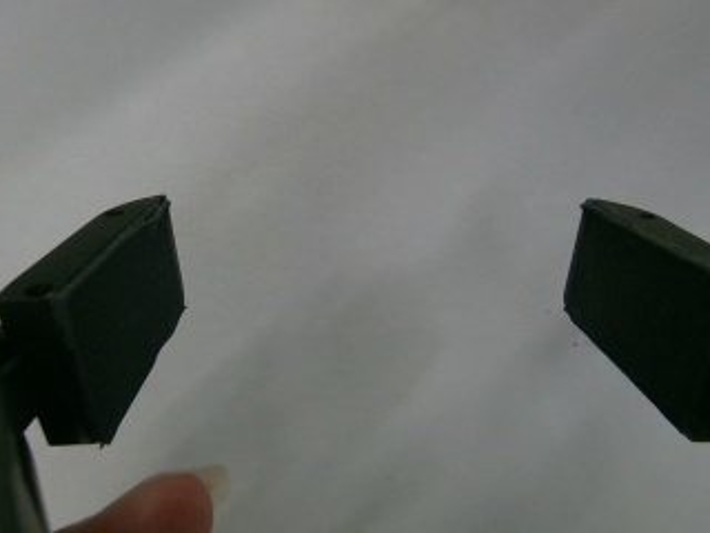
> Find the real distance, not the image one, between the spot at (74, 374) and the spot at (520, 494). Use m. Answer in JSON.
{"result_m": 0.105}
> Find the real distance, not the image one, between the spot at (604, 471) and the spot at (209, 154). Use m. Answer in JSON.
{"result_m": 0.146}
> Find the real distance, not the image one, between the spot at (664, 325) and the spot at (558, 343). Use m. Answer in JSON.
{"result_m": 0.058}
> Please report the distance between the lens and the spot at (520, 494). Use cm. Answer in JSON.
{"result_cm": 11.9}
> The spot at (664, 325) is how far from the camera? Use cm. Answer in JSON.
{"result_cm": 7.5}
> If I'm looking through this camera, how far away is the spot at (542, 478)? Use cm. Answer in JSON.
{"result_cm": 12.0}
